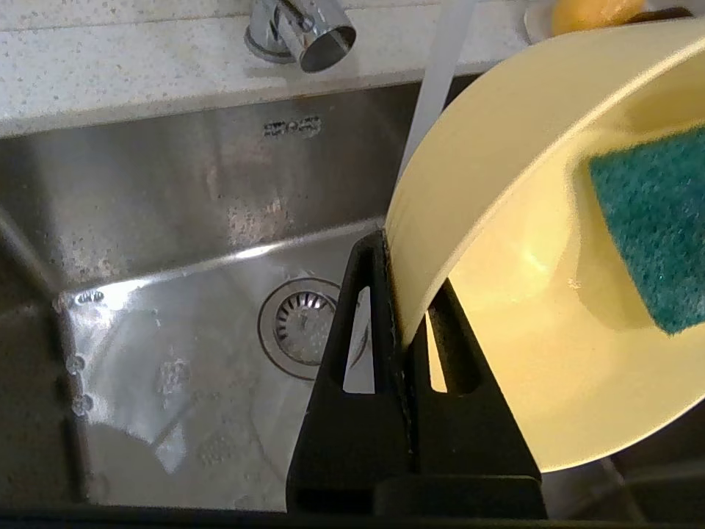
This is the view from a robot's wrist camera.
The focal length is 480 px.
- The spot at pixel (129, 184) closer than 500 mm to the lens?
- yes
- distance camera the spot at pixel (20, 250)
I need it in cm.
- approx. 39.5 cm
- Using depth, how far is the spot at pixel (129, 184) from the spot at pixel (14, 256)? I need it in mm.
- approx. 111 mm
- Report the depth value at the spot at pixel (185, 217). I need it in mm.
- approx. 452 mm
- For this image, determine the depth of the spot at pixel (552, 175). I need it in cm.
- approx. 15.4 cm
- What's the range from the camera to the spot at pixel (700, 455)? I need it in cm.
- approx. 42.4 cm
